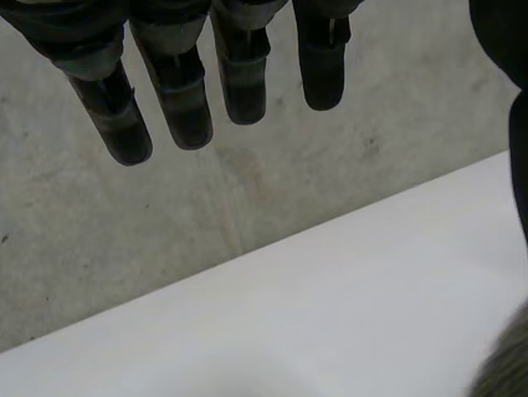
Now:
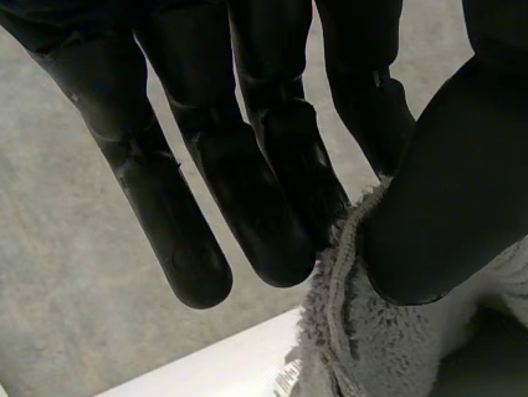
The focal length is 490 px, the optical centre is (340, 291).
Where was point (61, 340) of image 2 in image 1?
out of view
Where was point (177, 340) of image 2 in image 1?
out of view
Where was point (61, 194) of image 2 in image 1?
out of view
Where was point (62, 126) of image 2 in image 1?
out of view
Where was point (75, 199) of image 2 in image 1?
out of view
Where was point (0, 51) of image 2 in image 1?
out of view
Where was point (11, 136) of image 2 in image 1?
out of view
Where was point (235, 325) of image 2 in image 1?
out of view
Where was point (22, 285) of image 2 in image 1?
out of view
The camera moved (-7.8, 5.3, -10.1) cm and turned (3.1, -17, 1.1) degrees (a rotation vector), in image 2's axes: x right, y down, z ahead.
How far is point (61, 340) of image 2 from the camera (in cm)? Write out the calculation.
Same point in image 1: out of view, so can't triangulate
Estimated depth ≈ 57.8 cm
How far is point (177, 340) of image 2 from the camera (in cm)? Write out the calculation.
Same point in image 1: out of view, so can't triangulate
Estimated depth ≈ 61.5 cm
